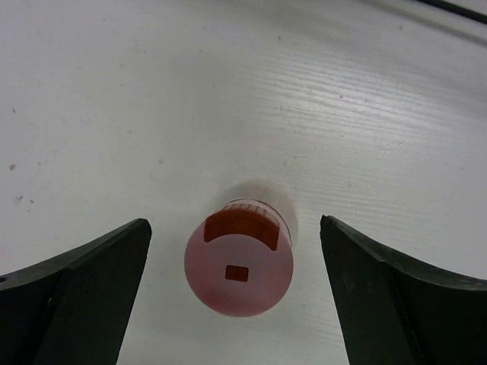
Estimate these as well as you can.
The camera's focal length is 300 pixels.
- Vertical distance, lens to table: 9.0 inches
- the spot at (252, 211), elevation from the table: 4.2 inches
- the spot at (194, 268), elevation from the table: 4.2 inches
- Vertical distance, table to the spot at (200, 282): 4.2 inches
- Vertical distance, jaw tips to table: 3.2 inches
